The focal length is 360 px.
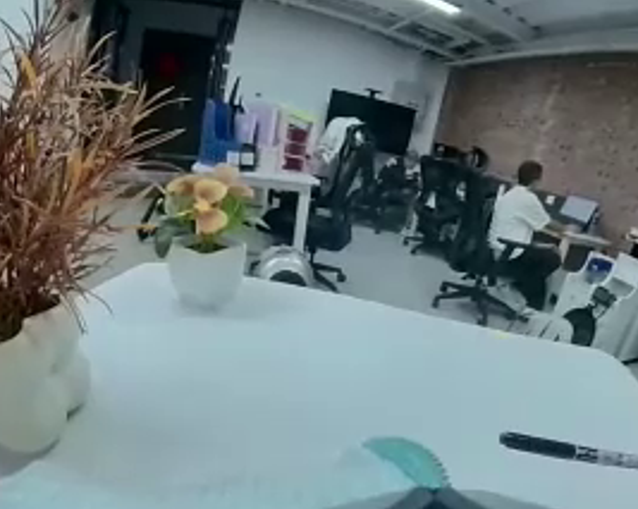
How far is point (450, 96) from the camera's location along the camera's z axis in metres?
4.880

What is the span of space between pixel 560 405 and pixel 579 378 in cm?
8.5

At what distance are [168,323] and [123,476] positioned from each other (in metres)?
0.196

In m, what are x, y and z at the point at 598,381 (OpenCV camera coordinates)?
(0.339, 0.150, 0.336)

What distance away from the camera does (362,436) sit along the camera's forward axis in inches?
9.67

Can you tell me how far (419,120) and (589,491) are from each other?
517.3 centimetres

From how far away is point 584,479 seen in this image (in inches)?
7.64

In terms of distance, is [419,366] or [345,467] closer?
[345,467]

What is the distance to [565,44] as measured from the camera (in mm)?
2934

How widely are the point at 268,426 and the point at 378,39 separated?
5178mm

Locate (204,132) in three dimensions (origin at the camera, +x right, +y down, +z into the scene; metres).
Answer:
(-0.548, -0.573, 1.747)

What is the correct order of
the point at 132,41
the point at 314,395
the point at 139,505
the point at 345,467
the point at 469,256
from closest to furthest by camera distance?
the point at 139,505 < the point at 345,467 < the point at 314,395 < the point at 469,256 < the point at 132,41

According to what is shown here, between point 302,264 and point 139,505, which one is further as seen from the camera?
point 302,264

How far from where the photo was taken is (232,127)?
181.4 cm

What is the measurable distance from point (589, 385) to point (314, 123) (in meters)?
2.028

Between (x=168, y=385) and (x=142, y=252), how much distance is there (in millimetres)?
2796

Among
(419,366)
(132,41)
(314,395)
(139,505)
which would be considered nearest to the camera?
(139,505)

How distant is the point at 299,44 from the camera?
14.234ft

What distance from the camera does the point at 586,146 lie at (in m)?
2.729

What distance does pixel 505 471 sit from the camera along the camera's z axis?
0.208m

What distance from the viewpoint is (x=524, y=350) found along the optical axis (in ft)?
1.300

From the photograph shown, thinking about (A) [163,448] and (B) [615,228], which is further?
(B) [615,228]

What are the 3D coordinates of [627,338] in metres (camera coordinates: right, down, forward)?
(1.978, 0.493, 1.739)
